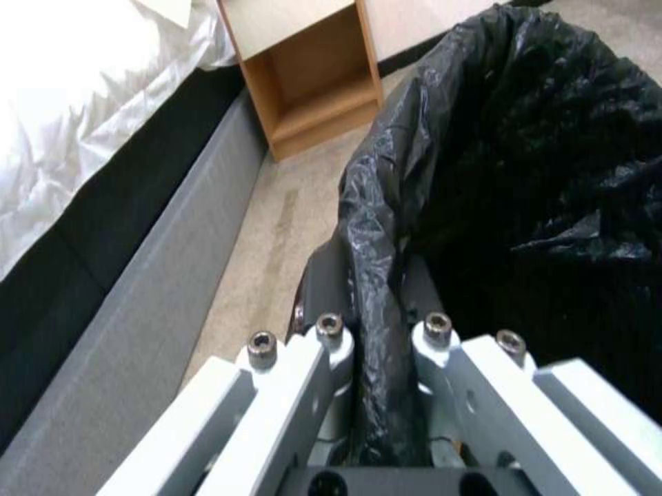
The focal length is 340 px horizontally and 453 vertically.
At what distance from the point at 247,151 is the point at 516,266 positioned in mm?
1026

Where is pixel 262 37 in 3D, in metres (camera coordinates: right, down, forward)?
(-0.202, -0.471, 1.007)

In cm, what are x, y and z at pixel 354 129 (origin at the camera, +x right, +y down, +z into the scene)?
(8.1, -29.3, 111.9)

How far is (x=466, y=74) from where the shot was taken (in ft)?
0.471

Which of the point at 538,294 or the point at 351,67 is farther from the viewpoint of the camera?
the point at 351,67

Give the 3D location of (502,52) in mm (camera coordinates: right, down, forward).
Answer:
(77, -65, 149)

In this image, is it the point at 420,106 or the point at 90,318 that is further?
the point at 90,318

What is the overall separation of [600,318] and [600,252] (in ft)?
0.092

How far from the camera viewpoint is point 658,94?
0.485ft

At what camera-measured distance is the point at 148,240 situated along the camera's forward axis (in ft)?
2.184

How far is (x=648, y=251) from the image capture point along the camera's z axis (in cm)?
15.5

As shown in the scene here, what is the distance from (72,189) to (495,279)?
0.572m

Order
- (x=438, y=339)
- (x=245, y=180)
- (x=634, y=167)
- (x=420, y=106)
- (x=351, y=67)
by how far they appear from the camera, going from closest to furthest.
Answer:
(x=438, y=339), (x=420, y=106), (x=634, y=167), (x=245, y=180), (x=351, y=67)

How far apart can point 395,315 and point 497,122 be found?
0.360 ft

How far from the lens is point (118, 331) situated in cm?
53.9

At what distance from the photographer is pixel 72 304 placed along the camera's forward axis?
1.666 ft

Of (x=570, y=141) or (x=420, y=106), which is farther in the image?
(x=570, y=141)

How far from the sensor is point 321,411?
0.086m

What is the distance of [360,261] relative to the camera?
0.103 metres

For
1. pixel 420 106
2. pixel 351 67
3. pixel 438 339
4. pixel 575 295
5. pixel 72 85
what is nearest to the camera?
pixel 438 339

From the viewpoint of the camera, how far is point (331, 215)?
33.17 inches

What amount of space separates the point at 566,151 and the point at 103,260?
2.138 feet

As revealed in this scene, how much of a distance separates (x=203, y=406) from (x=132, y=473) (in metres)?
0.016
